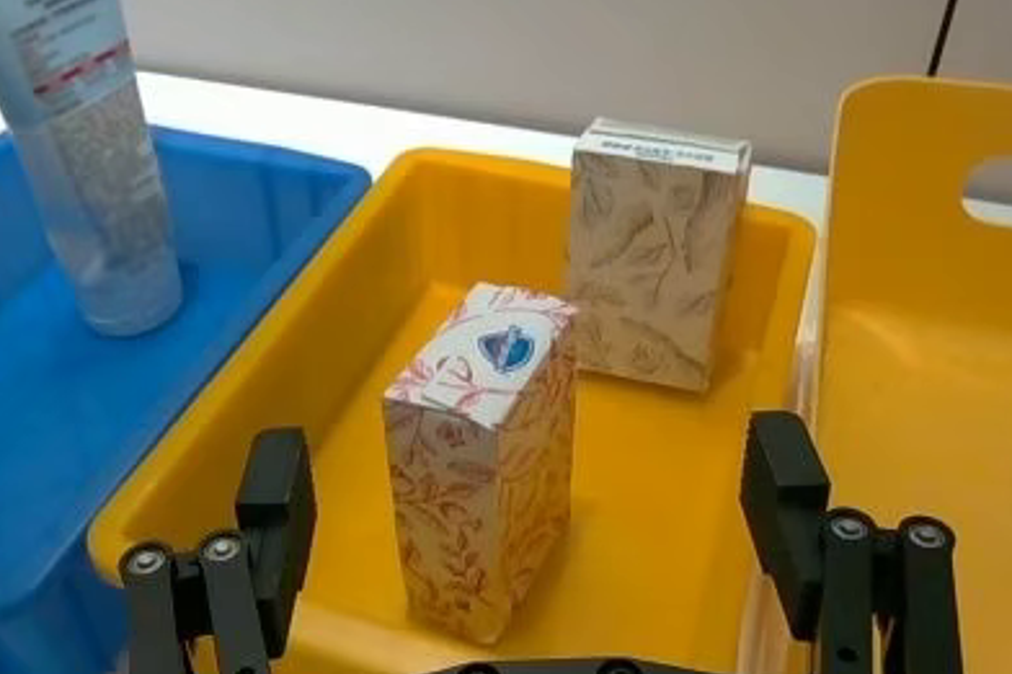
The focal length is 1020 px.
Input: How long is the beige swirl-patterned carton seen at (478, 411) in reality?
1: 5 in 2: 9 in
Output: 1
